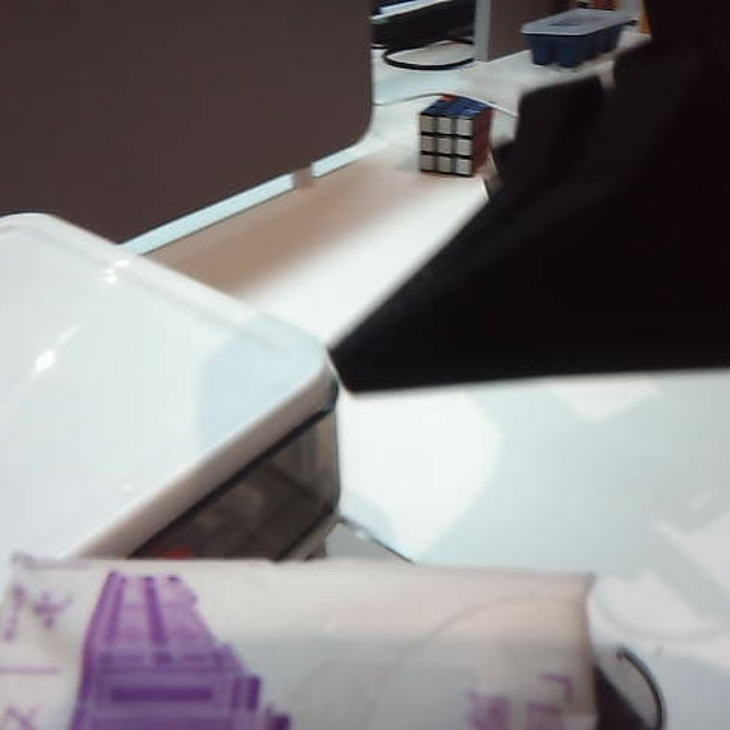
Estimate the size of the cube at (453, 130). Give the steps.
Real span: about 7.8 cm
Endpoints: (450, 174), (456, 95)
Apparent span = sqrt((456 - 450)^2 + (174 - 95)^2) = 79 px
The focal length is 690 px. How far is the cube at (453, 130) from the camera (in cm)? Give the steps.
Depth = focal length * real span / apparent span = 690 * 7.8 / 79 = 68.1 cm
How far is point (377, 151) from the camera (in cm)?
77.2
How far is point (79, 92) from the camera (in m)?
0.474
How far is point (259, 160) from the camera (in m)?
0.616
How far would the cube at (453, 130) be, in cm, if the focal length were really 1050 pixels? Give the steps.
Depth = focal length * real span / apparent span = 1050 * 7.8 / 79 = 103.7 cm
